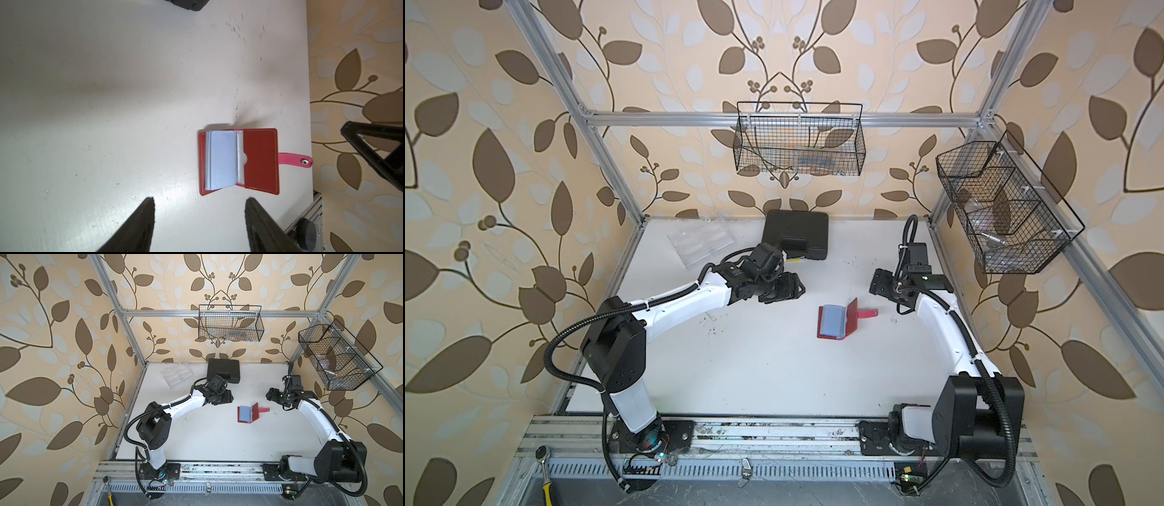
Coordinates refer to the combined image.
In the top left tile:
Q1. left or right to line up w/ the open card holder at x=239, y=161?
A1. Easy: right.

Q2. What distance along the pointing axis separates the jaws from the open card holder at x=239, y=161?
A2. 14.8cm ahead.

